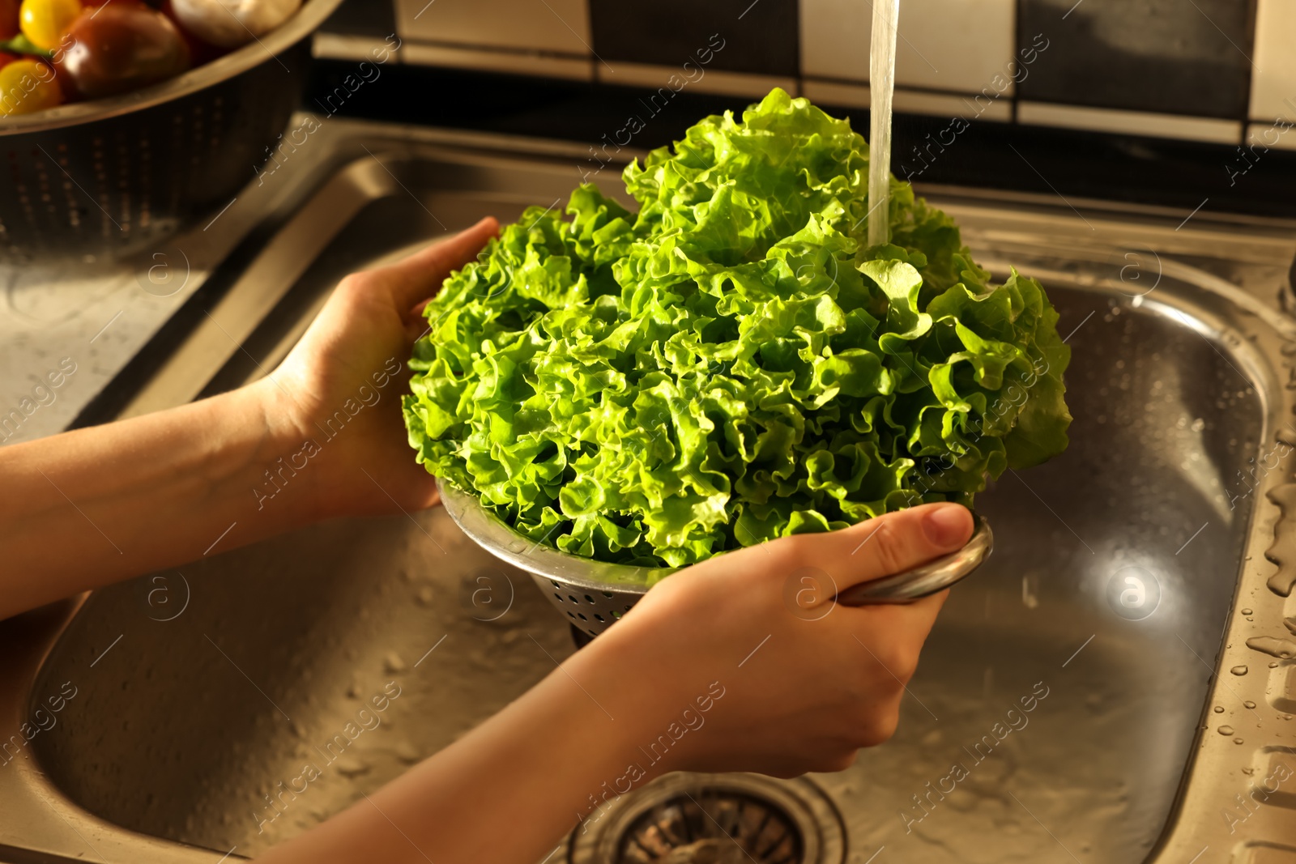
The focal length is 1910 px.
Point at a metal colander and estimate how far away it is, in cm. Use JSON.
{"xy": [628, 583], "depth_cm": 74.1}
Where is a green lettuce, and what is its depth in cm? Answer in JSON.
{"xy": [730, 354], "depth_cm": 72.1}
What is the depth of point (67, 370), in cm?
99.2
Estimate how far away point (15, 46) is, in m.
0.977
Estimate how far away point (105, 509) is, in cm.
84.5
